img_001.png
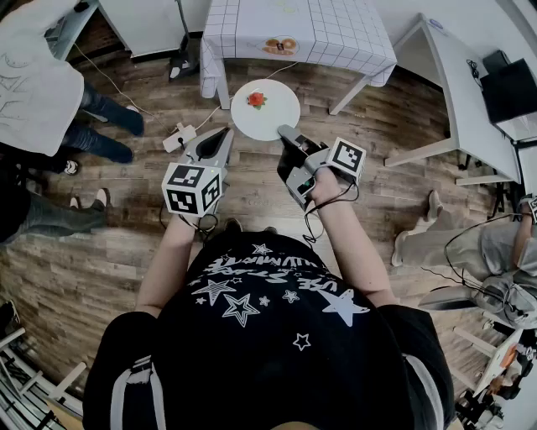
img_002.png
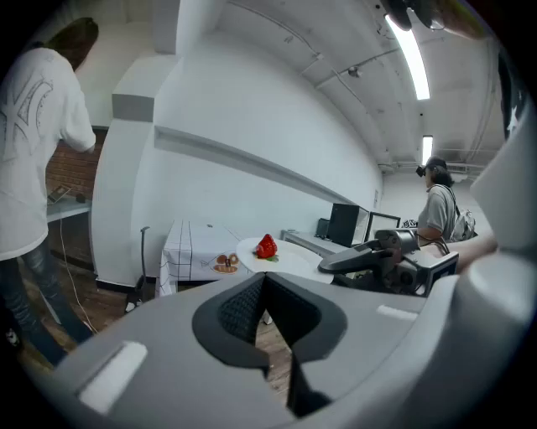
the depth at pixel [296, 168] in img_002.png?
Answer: 1.37 m.
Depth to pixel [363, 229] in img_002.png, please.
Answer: 1.30 m from the camera.
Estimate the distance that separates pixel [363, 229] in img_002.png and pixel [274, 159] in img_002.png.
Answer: Roughly 1.30 m.
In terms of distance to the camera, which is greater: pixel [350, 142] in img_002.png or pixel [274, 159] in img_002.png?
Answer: Pixel [350, 142] in img_002.png is more distant.
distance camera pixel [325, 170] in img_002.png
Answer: Looks like 1.64 m.
